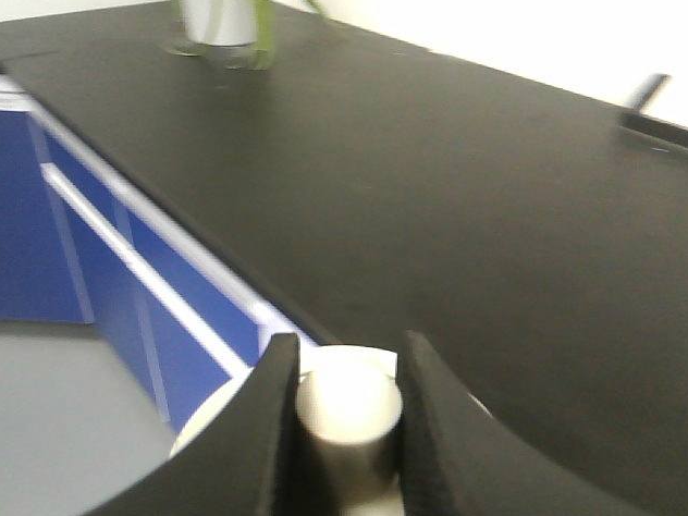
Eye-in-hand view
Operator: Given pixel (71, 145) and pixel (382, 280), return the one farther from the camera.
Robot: Pixel (71, 145).
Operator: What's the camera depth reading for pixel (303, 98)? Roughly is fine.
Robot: 90 cm.
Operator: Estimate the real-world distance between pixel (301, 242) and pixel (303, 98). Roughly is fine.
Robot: 42 cm.
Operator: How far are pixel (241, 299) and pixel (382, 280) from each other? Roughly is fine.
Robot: 20 cm.
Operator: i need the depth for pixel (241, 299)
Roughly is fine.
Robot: 63 cm.
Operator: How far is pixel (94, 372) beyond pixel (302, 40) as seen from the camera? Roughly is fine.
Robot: 27 cm.
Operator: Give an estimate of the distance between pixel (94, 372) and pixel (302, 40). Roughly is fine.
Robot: 100 cm.
